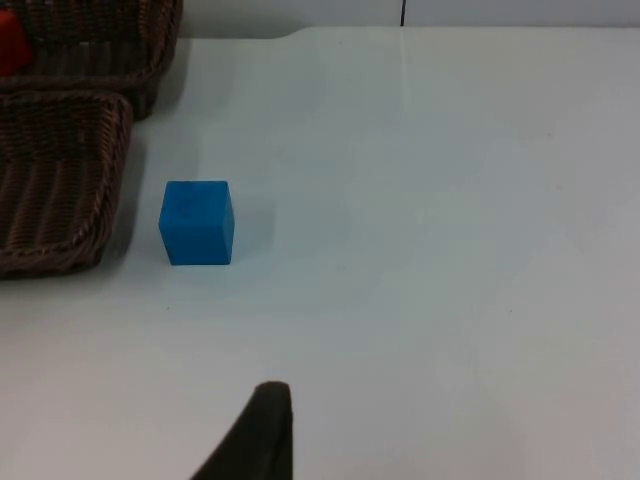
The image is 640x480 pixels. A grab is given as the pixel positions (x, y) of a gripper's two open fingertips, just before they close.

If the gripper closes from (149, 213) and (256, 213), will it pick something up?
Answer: Yes

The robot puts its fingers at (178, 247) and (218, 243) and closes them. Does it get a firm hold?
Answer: No

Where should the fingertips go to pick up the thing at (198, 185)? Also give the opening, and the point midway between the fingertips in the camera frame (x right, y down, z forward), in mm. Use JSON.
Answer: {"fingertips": [[157, 228], [244, 228]], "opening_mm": 71, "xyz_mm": [-97, -23, 500]}

